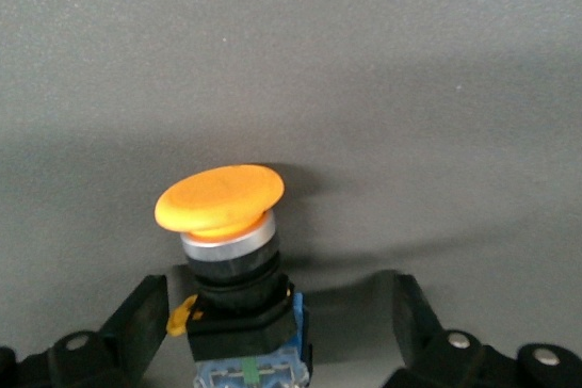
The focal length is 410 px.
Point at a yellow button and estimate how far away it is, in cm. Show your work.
Position in the image: (214, 204)
Opposite edges: (160, 224), (283, 183)
Size in pixels = sqrt((283 - 160)^2 + (224 - 183)^2) = 130 px
True size: about 4.0 cm
Depth = focal length * true size / size in pixels = 410 * 4.0 / 130 = 12.6 cm
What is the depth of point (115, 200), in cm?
15.0
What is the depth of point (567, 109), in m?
0.137
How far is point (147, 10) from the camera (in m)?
0.134
